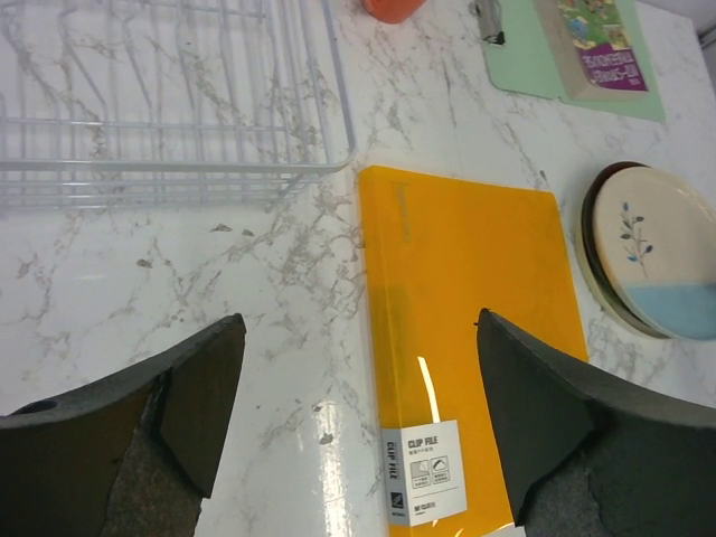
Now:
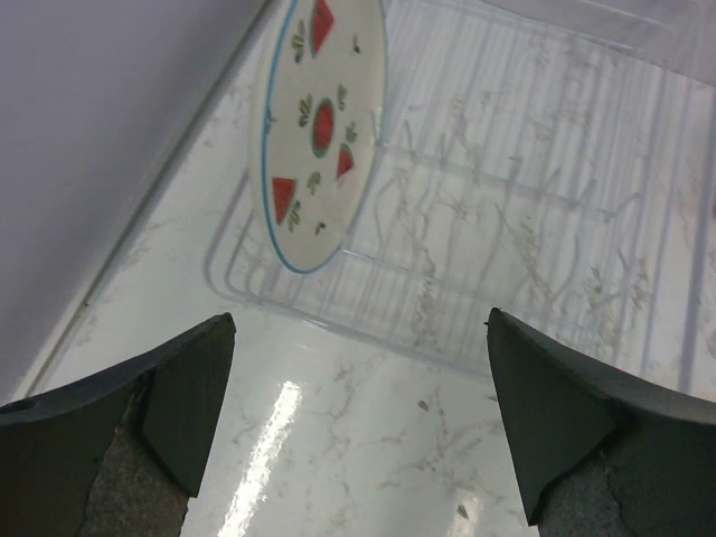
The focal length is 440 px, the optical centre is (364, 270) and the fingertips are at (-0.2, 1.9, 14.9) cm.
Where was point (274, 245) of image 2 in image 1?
out of view
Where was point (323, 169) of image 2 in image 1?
out of view
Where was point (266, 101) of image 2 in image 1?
out of view
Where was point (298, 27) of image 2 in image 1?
out of view
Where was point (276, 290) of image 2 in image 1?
out of view
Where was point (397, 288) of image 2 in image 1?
[59, 150]
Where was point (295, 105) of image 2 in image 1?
out of view
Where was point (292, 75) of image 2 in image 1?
out of view
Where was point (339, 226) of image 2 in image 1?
out of view
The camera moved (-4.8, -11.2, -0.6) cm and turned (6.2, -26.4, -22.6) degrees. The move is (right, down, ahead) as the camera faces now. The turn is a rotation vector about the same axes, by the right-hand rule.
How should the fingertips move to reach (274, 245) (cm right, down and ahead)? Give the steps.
Same point in image 1: out of view, so can't triangulate
Depth by eye ≈ 26.3 cm
Right of the camera = (x - centre x) · depth / focal length = (274 - 364) · 26.3 / 440 = -5.4 cm
Down from the camera = (y - centre y) · depth / focal length = (245 - 270) · 26.3 / 440 = -1.5 cm
From the fingertips = (right, down, depth) - fingertips = (-5.4, -1.5, 26.3) - (-0.2, 1.9, 14.9) = (-5.2, -3.4, 11.4) cm
Between the fingers? no
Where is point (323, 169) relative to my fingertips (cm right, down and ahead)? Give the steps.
Same point in image 1: out of view, so can't triangulate
Depth by eye ≈ 32.4 cm
Right of the camera = (x - centre x) · depth / focal length = (323 - 364) · 32.4 / 440 = -3.0 cm
Down from the camera = (y - centre y) · depth / focal length = (169 - 270) · 32.4 / 440 = -7.4 cm
From the fingertips = (right, down, depth) - fingertips = (-3.0, -7.4, 32.4) - (-0.2, 1.9, 14.9) = (-2.8, -9.3, 17.5) cm
Between the fingers? no
